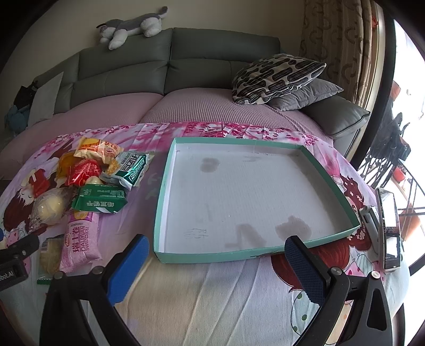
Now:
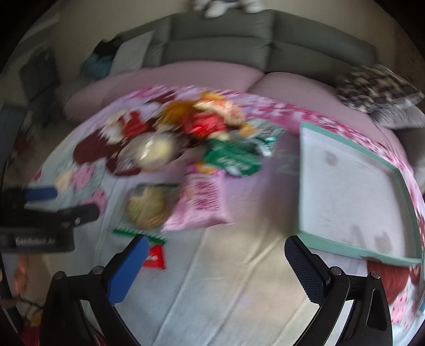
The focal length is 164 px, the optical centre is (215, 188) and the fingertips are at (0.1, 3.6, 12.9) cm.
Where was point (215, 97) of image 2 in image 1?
[91, 142]
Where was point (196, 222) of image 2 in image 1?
[79, 262]
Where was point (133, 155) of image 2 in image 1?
[37, 215]
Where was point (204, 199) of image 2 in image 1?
[78, 242]
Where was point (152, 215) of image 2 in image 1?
[55, 264]
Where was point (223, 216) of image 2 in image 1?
[93, 253]
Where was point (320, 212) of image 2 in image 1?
[190, 225]
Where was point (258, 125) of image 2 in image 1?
[123, 159]
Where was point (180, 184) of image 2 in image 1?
[65, 233]
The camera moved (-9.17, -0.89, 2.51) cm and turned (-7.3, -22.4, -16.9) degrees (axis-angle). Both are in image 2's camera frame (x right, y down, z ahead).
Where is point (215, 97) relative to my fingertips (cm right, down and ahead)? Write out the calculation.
In image 1: (91, 142)
Lens distortion: too large to triangulate
Depth by eye ≈ 25.3 cm
Right of the camera ≈ 0.0 cm
Down from the camera ≈ -15.7 cm
Offset = (right, down, depth) − fingertips = (0.0, -15.7, 25.3) − (0.1, 3.6, 12.9) = (-0.1, -19.3, 12.4) cm
Between the fingers? no
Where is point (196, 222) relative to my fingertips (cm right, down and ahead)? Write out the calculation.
In image 1: (79, 262)
Lens distortion: too large to triangulate
Depth by eye ≈ 15.0 cm
Right of the camera = (x − centre x) × depth / focal length = (196 − 215) × 15.0 / 164 = -1.7 cm
Down from the camera = (y − centre y) × depth / focal length = (222 − 188) × 15.0 / 164 = 3.1 cm
Offset = (right, down, depth) − fingertips = (-1.7, 3.1, 15.0) − (0.1, 3.6, 12.9) = (-1.8, -0.5, 2.1) cm
Between the fingers? no
